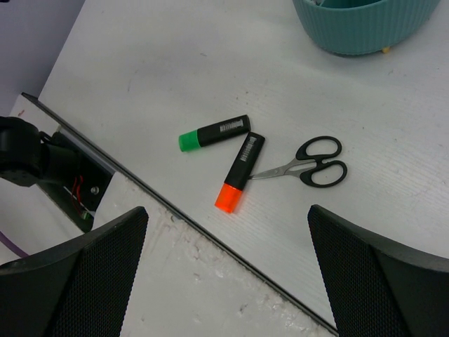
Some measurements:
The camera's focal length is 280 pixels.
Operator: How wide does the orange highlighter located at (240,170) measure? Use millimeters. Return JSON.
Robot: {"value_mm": 25}
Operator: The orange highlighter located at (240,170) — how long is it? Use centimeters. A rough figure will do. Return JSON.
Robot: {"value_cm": 10}
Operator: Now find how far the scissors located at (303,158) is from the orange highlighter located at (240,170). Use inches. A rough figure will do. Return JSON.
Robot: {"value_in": 3}
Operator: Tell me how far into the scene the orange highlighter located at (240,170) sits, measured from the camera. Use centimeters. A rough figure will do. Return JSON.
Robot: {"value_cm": 34}
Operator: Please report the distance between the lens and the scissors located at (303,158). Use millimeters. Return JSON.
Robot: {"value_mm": 318}
